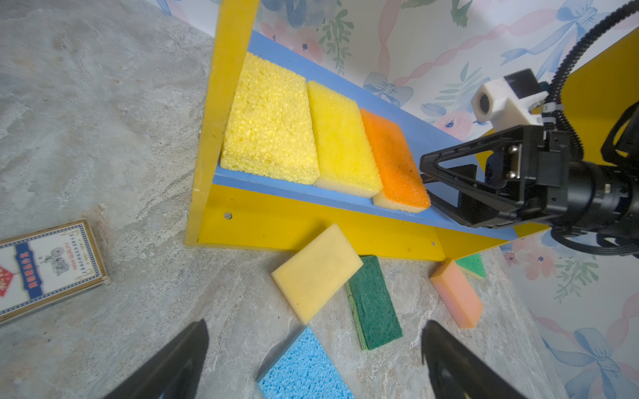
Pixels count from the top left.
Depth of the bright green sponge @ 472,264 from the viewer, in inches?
20.3 in

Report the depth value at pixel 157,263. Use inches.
9.3 in

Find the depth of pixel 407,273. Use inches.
16.6 in

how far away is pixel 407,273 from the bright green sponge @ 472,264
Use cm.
21.2 cm

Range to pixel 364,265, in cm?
35.3 cm

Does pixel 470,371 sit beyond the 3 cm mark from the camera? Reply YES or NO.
YES

